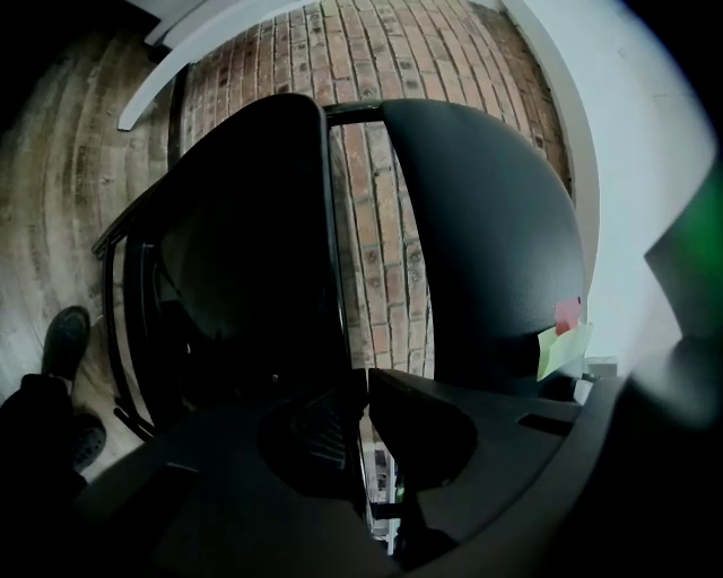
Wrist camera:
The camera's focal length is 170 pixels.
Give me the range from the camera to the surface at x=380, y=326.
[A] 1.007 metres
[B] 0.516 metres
[B] 0.516 metres
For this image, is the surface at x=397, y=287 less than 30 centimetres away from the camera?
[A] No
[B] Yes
[A] No
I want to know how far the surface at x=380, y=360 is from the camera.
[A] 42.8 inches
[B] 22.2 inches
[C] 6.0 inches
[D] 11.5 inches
[B] 22.2 inches
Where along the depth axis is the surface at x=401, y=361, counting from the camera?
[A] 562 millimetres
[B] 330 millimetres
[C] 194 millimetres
[A] 562 millimetres
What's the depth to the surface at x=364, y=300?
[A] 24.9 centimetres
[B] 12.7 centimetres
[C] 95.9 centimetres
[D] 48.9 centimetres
[D] 48.9 centimetres
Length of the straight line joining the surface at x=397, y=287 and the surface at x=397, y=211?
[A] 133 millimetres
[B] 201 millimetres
[B] 201 millimetres
